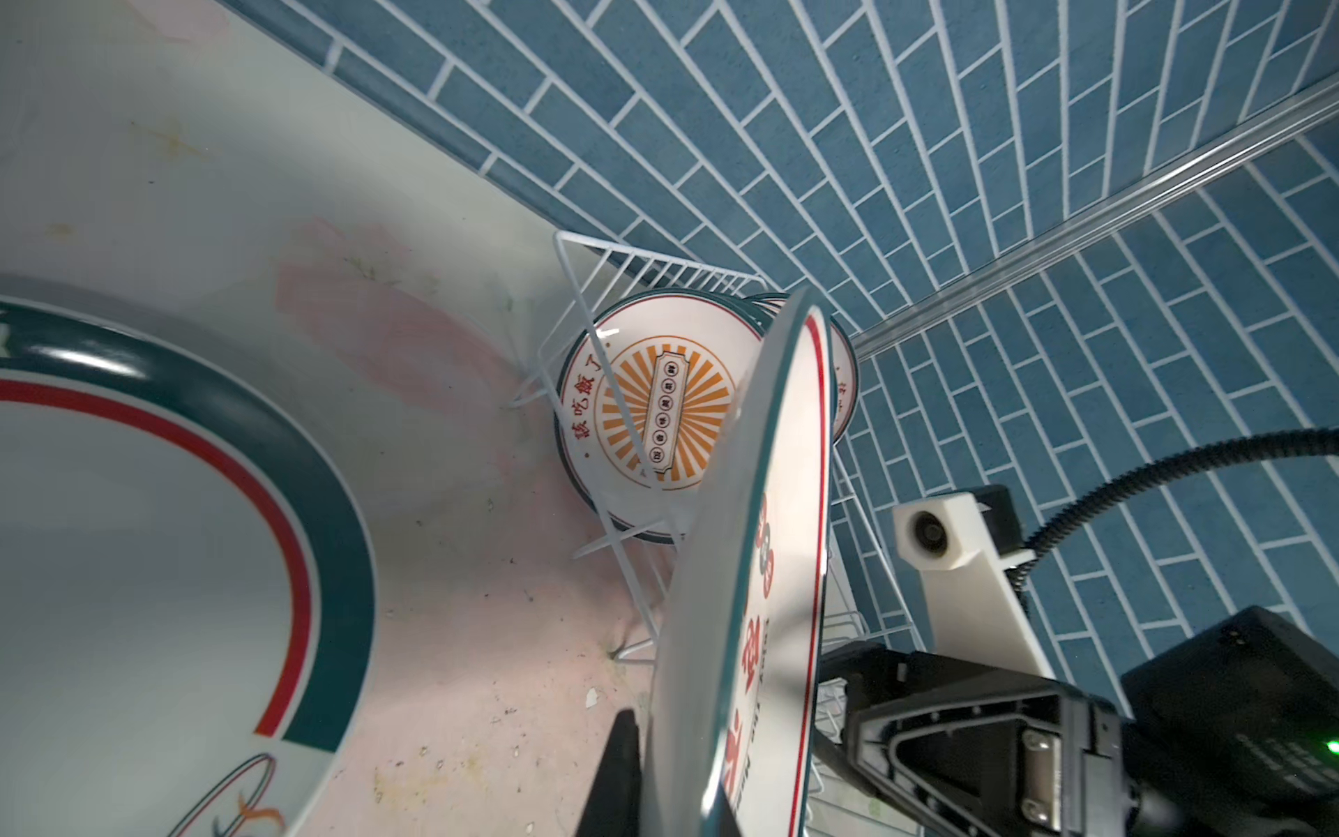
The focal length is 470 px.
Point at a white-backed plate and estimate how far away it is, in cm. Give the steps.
Location: (681, 338)
Edge pixels: (605, 501), (686, 290)
Span in the image = sqrt((686 - 605)^2 + (501 - 290)^2) = 226 px
Real span: about 15.9 cm
Distance from the camera = focal length * real span / span in the image = 470 * 15.9 / 226 = 33.1 cm
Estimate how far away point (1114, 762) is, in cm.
15.4
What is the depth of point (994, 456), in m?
0.68
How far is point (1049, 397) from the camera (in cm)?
64.9
